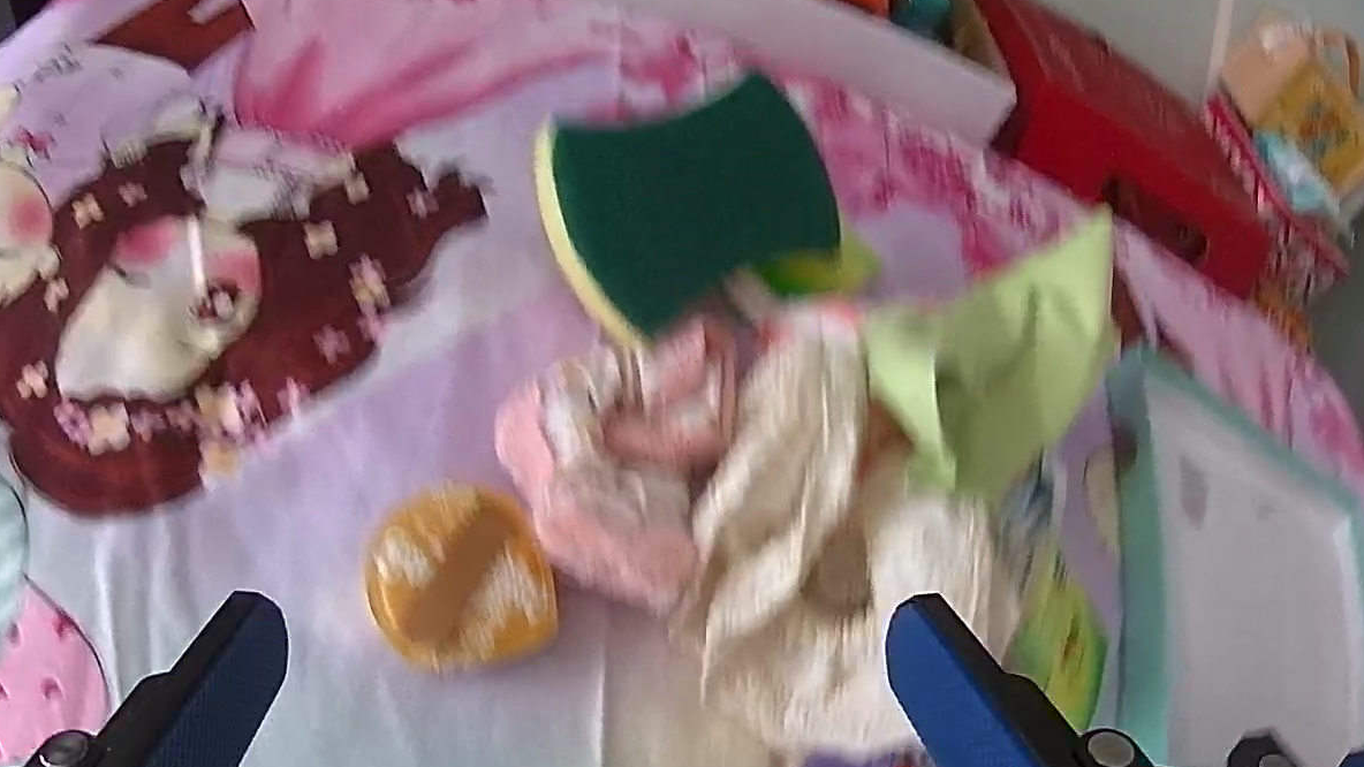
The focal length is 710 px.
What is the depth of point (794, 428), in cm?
16.4
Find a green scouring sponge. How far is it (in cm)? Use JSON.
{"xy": [689, 198], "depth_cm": 22.1}
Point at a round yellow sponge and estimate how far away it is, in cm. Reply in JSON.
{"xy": [461, 579], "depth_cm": 18.1}
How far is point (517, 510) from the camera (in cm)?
19.4
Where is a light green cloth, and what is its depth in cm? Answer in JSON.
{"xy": [1013, 364], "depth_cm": 20.0}
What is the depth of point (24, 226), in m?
0.224
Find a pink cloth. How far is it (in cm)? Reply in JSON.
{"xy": [611, 457], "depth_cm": 20.1}
